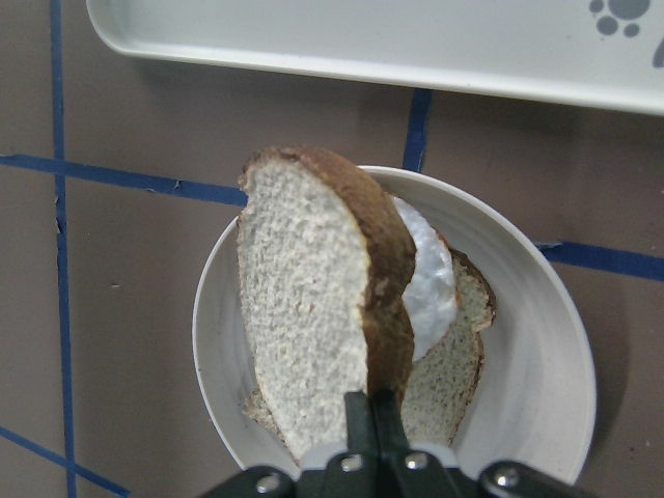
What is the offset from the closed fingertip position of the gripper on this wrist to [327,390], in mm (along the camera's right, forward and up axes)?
(-14, 6, 9)

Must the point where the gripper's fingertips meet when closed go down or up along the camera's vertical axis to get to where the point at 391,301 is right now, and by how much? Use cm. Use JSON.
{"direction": "up", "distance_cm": 4.1}

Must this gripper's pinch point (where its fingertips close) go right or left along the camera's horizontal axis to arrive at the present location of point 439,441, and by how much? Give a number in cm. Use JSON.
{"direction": "right", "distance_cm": 3.8}

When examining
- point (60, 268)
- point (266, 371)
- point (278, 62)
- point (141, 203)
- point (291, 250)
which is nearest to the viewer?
point (291, 250)

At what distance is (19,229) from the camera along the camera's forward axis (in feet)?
1.161

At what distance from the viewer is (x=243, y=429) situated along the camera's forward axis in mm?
274

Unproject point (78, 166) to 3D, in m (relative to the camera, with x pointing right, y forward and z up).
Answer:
(-0.168, 0.317, 0.054)

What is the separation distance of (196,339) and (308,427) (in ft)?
0.366

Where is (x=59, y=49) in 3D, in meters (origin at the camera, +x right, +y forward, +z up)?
(-0.175, 0.306, 0.127)

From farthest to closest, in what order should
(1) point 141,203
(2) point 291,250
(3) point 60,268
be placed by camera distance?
(3) point 60,268, (1) point 141,203, (2) point 291,250

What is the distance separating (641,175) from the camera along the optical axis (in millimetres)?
192

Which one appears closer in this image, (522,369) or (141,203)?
(522,369)

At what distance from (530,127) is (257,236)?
124 millimetres

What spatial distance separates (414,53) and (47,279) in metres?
0.301

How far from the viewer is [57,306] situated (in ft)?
1.155

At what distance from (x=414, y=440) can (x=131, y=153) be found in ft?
0.760

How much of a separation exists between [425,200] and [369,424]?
0.105 meters

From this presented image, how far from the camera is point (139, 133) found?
11.48 inches

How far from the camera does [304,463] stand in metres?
0.129

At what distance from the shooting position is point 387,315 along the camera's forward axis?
6.01 inches

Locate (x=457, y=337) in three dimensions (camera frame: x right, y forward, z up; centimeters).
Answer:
(5.5, 21.5, -4.0)

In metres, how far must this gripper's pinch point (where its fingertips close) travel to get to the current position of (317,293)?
0.046

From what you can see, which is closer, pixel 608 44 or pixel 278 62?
pixel 608 44

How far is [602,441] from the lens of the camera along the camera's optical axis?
21.7cm

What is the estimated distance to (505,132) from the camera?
0.209 metres

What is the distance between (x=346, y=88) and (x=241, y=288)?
10.9 cm

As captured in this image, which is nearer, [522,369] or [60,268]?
[522,369]
